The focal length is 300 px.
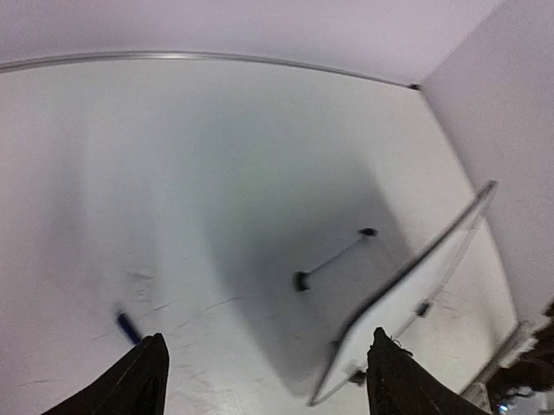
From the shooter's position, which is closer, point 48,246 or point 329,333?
point 48,246

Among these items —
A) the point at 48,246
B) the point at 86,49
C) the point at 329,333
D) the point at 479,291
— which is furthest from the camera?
the point at 479,291

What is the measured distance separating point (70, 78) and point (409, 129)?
2.258ft

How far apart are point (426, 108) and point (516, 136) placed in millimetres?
263

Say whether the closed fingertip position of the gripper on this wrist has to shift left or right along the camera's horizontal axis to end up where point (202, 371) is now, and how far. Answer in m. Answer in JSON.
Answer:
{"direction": "left", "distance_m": 0.073}

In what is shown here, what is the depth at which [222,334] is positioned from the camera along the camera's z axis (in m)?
0.30

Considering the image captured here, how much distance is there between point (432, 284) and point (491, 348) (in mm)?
384

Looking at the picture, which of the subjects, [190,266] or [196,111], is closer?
[190,266]

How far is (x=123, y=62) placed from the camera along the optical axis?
1.331ft

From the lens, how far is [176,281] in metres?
0.31

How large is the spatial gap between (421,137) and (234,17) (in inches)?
19.23

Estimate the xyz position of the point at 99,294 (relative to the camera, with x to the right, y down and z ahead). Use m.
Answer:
(-0.184, 0.099, 0.270)

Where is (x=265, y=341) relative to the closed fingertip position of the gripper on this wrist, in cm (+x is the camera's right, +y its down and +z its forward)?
(-0.6, 11.1, 22.3)

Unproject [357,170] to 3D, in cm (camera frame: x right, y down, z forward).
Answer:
(15.1, -5.4, 48.8)

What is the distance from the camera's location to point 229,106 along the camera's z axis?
0.44 metres

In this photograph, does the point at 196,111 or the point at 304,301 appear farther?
the point at 196,111

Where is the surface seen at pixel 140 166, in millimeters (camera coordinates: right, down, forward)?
(-164, -45, 349)

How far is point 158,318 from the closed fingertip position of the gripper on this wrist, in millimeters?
237

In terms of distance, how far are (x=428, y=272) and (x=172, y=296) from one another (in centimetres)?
25.8

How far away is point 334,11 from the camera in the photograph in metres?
0.48

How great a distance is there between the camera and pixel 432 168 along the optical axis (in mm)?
592

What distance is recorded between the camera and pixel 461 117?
0.66m

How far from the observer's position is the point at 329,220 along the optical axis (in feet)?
1.39

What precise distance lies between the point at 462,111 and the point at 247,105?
1.974 feet

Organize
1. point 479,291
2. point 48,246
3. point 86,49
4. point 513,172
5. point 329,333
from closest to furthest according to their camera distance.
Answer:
point 48,246
point 329,333
point 86,49
point 479,291
point 513,172

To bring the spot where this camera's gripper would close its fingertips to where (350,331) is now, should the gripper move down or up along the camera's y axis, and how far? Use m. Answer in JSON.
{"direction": "down", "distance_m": 0.027}

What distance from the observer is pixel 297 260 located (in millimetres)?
376
